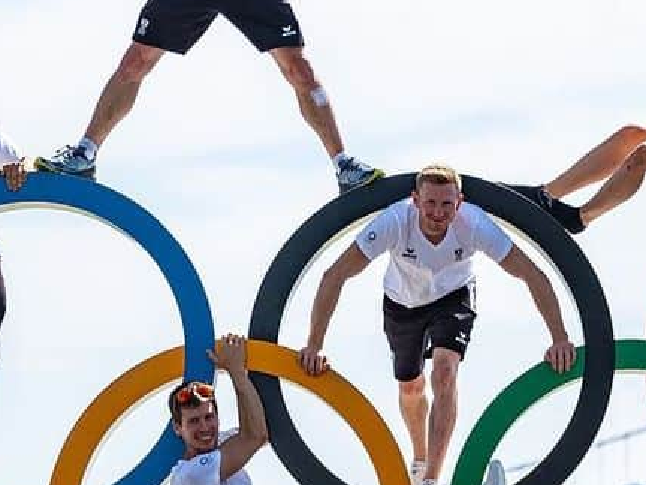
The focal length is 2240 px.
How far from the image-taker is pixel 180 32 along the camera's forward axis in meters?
13.7

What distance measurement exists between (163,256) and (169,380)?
76cm

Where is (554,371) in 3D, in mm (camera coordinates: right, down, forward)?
(1340, 750, 12999)

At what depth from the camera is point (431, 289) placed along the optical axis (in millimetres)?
13183

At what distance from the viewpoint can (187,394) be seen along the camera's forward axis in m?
12.5

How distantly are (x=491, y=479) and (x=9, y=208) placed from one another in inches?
129

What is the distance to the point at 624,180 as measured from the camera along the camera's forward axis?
522 inches

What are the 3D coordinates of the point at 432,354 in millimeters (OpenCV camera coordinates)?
(656, 665, 13373)

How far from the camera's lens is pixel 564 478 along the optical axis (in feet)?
43.3

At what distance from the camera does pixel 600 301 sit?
13031 millimetres

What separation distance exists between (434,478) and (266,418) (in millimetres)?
1167

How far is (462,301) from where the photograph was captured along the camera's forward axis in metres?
13.3

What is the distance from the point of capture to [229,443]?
12.6 metres

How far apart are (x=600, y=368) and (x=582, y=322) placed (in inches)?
11.3

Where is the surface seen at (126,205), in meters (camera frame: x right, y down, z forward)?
(-1.17, -0.22, 13.31)

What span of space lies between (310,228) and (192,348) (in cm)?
98

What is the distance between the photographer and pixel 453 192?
1261 centimetres

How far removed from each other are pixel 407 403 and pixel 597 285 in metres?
1.40
